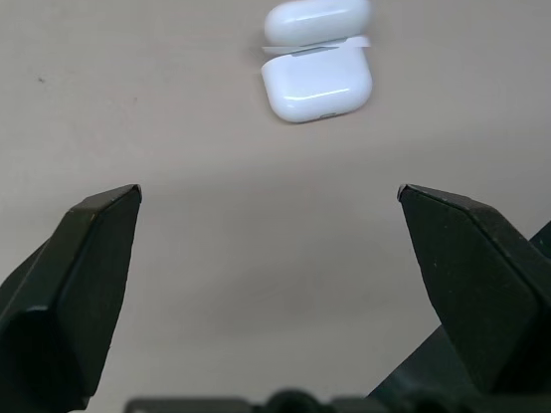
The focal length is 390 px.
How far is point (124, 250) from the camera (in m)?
0.09
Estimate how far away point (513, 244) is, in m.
0.07
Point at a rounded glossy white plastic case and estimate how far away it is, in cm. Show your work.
Pixel: (319, 82)
Endpoints: (274, 58), (364, 56)
Span in pixels = √((364 − 274)² + (58 − 56)²) = 90 px
True span ≈ 4.2 cm
Depth = focal length × true span ÷ span in pixels = 390 × 4.2 ÷ 90 = 18.2 cm
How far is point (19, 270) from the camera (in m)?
0.07
